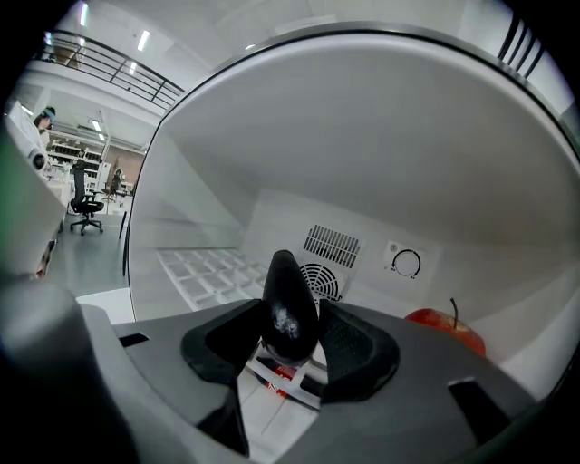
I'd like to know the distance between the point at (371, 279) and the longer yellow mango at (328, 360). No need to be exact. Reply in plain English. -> I don't see any longer yellow mango in this image.
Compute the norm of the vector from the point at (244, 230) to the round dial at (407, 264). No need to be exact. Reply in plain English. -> Around 30 cm, point to point.
